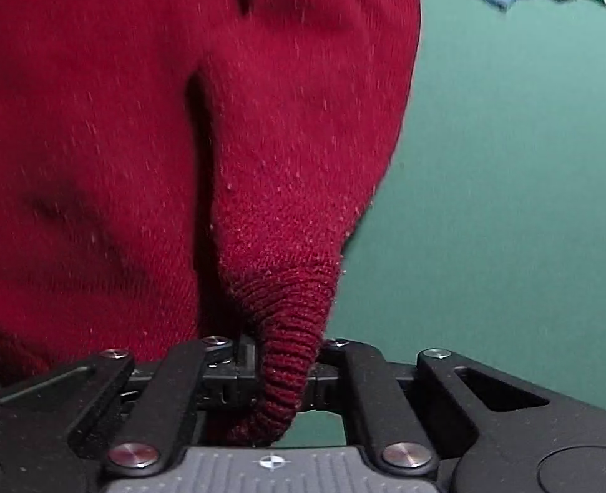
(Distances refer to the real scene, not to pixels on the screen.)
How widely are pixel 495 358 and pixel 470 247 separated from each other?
0.219ft

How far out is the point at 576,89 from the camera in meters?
0.325

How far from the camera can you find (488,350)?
23.7cm

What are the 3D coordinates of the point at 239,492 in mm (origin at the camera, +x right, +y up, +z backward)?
(-8, -32, -54)

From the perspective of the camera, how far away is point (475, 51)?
33.3 cm

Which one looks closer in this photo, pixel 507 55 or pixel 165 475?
pixel 165 475

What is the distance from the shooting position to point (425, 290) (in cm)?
25.0

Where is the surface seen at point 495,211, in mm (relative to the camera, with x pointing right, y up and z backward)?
(120, 20, -273)

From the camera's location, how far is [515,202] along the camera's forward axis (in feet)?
0.907

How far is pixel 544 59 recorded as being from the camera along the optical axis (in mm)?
337

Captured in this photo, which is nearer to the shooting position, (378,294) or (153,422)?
(153,422)

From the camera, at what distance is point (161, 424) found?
6.7 centimetres

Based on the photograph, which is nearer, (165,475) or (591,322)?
(165,475)

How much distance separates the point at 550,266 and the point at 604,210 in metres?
0.073

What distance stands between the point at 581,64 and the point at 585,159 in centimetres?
11.5

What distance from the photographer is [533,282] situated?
255 millimetres

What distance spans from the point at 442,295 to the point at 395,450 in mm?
198
